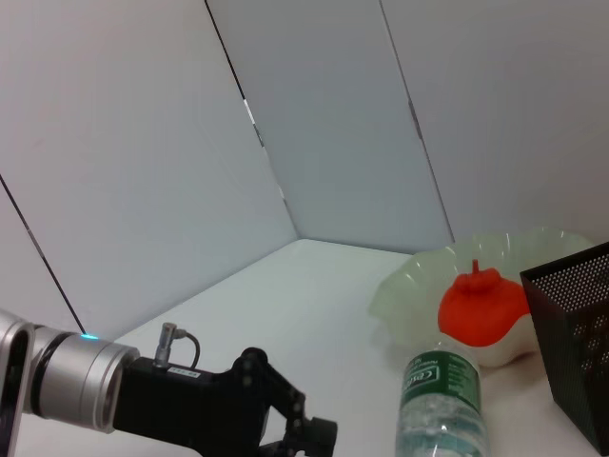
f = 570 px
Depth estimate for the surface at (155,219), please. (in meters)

0.956 m

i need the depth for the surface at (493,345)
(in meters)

0.478 m

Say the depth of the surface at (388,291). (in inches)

24.1 in

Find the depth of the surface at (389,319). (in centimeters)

59.3 cm

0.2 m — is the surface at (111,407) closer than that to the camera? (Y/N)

N

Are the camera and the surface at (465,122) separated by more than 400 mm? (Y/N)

Y

